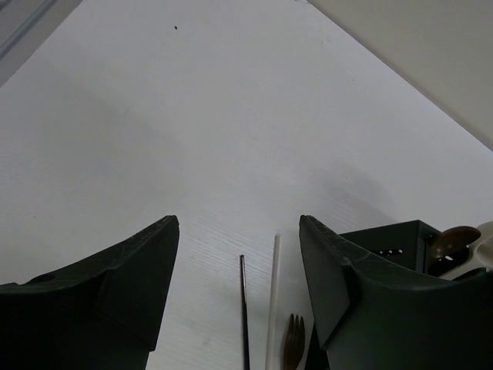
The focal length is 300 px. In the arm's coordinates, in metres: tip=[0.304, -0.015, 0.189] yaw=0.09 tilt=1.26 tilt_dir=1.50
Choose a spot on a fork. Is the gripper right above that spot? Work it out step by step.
Fork: at (293, 351)
Where the gripper would land: (165, 258)
Error right in the picture ≈ 0.148 m
Error up in the picture ≈ -0.096 m
Picture right, in the arm's axes = (cos(yaw), sin(yaw)) = (cos(0.09), sin(0.09)) = (0.996, 0.090)
Picture up, in the arm's axes = (-sin(yaw), cos(yaw)) = (-0.090, 0.996)
Move = error right × picture right + error up × picture up = 0.148 × (0.996, 0.090) + (-0.096) × (-0.090, 0.996) = (0.156, -0.082) m
Target = tip + move = (0.304, -0.015) + (0.156, -0.082) = (0.460, -0.097) m
Distance to move = √(0.156² + (-0.082)²) = 0.176 m
Lined up (within 0.02 m)? 0.176 ≥ 0.02, so no
